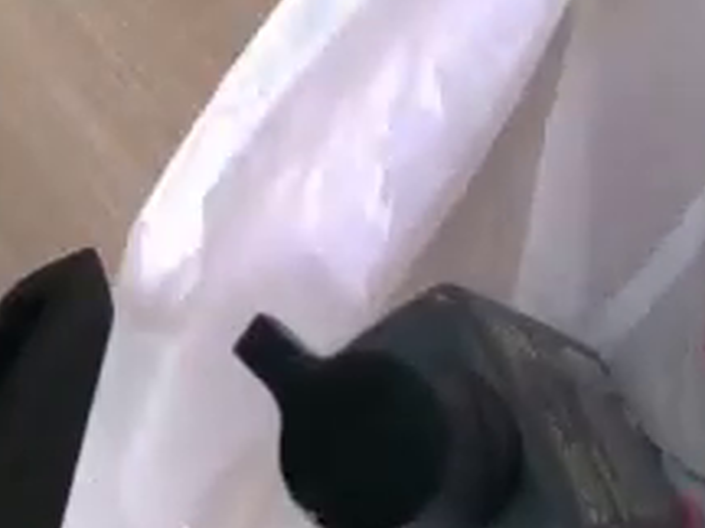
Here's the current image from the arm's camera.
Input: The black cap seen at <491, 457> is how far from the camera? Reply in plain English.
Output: It's about 16.4 centimeters away.
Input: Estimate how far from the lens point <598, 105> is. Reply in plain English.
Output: 27.9 centimeters, roughly.
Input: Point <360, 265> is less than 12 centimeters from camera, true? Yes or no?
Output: no
